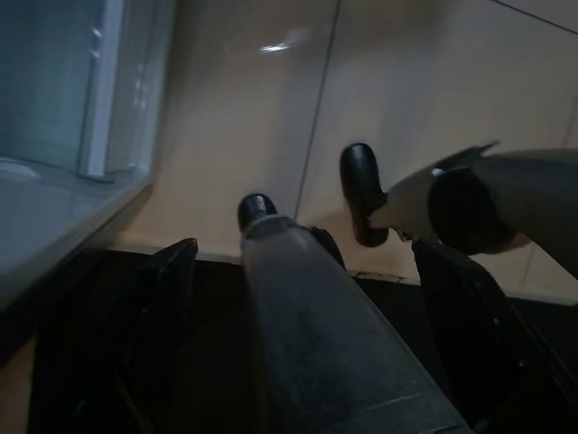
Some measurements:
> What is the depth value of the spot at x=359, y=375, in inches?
The camera is 4.8 in from the spot at x=359, y=375.
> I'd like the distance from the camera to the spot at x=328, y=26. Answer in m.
That's 0.616 m.
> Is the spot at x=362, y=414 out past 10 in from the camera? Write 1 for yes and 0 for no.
0
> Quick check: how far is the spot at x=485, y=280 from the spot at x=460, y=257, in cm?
That's roughly 1.1 cm.
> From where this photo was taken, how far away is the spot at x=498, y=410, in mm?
Looks like 70 mm.
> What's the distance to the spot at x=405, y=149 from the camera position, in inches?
The camera is 26.8 in from the spot at x=405, y=149.
